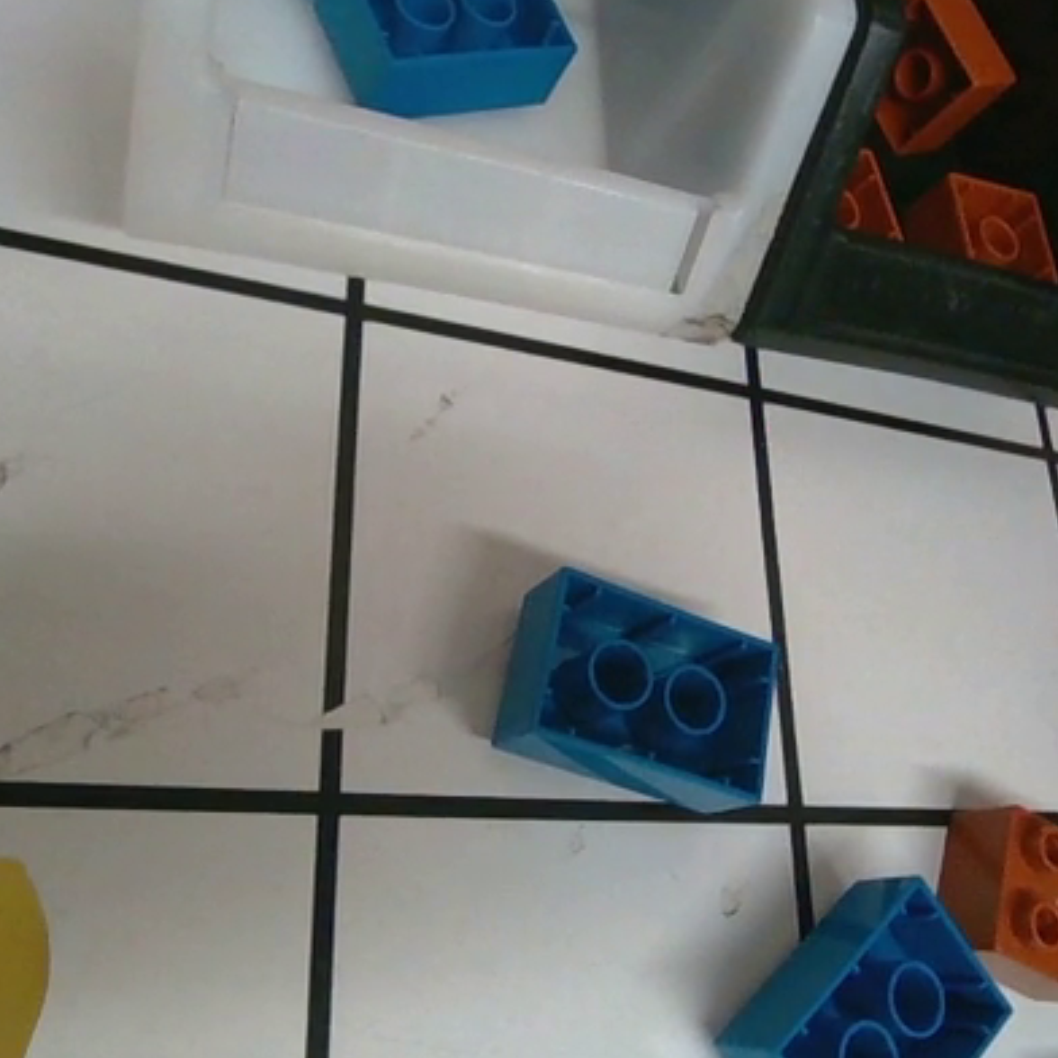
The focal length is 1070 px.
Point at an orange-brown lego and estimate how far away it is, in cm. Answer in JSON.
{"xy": [972, 219], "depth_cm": 28.5}
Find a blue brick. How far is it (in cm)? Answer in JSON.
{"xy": [865, 1032], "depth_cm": 19.3}
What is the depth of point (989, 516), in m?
0.282
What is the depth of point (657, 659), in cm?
20.8
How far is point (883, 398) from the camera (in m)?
0.280
